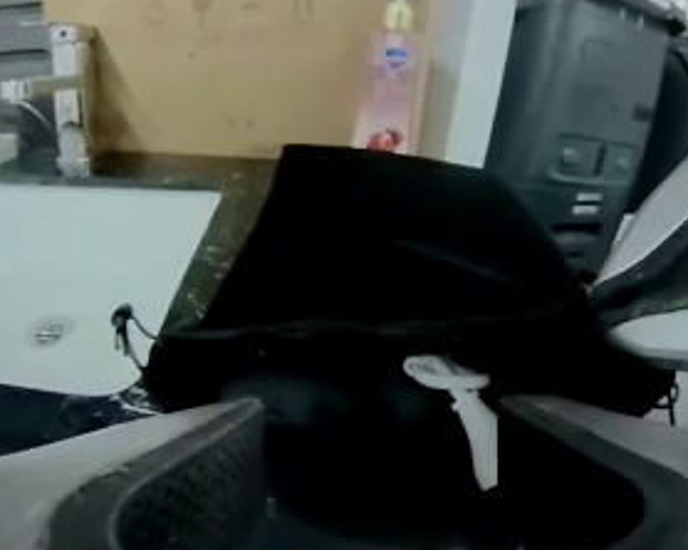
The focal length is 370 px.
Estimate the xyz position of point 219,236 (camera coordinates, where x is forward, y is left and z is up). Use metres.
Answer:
(0.294, 0.101, 0.029)

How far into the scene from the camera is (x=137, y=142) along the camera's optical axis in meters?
0.47

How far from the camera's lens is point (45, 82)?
0.31 metres

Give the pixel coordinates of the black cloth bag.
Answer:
[389,271]

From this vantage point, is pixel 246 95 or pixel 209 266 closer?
pixel 209 266

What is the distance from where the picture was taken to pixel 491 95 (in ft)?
2.22

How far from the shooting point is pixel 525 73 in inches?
31.28

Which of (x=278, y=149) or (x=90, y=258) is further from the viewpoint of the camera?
(x=278, y=149)

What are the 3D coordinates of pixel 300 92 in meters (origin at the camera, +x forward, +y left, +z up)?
(0.441, 0.058, 0.230)

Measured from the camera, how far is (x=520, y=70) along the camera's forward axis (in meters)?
0.80

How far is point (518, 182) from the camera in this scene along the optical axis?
0.89m

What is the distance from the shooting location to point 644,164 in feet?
3.19

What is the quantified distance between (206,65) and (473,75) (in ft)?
1.69

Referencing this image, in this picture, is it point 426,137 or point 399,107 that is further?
point 426,137

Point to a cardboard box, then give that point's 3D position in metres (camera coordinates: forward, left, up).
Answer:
(231,43), at (0.394, 0.142, 0.275)

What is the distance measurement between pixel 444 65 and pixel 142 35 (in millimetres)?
607

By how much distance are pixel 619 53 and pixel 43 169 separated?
4.023 ft

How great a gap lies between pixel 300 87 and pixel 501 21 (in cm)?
47.3

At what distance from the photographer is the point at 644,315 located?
96 millimetres
